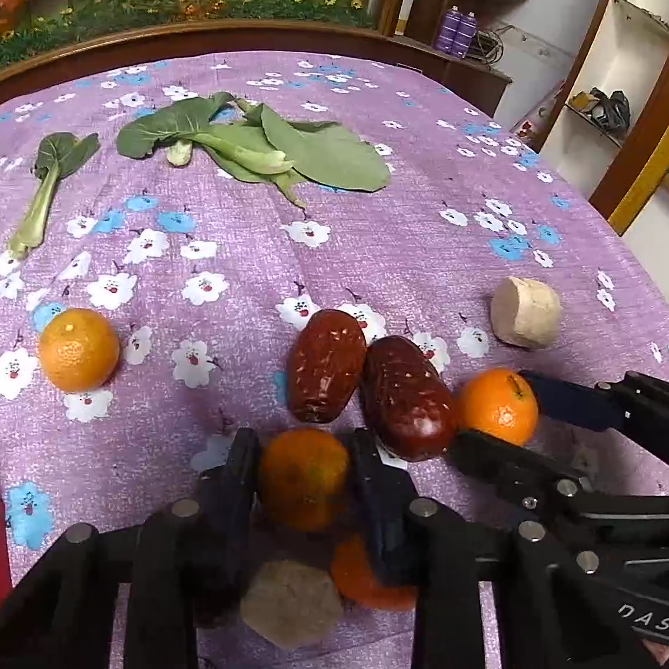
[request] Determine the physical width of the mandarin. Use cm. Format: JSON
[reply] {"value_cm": 2.6}
